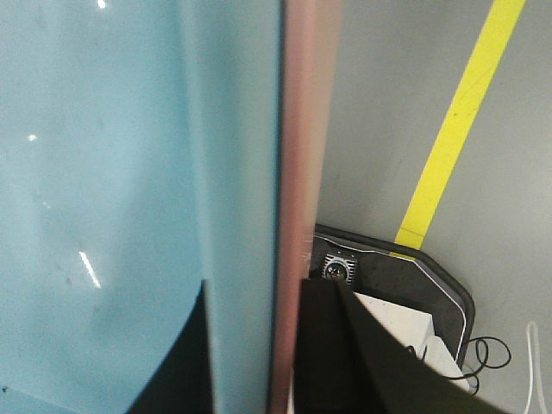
I need to know: is the surface at (7, 160) over 0.082 m from the camera? yep
Estimate the true distance between the surface at (224, 205) and the surface at (7, 160). Measured in 3D, the distance from the surface at (224, 205) to the surface at (7, 160) is 0.128 m.
Hey, which is nearer the camera, the surface at (224, 205) or the surface at (27, 284)? Looking at the surface at (224, 205) and the surface at (27, 284), the camera sits closer to the surface at (224, 205).
Could you tell me how far apart the surface at (143, 115) and the surface at (129, 38) really are? The 3D distance between the surface at (143, 115) and the surface at (129, 38) comes to 0.029 m.
Could you figure out which of the surface at (200, 333) and the surface at (143, 115) is farther away? Of the surface at (200, 333) and the surface at (143, 115), the one with the larger depth is the surface at (143, 115).
distance the surface at (200, 333) and the surface at (27, 284) Measured point to point, the surface at (200, 333) and the surface at (27, 284) are 0.154 m apart.
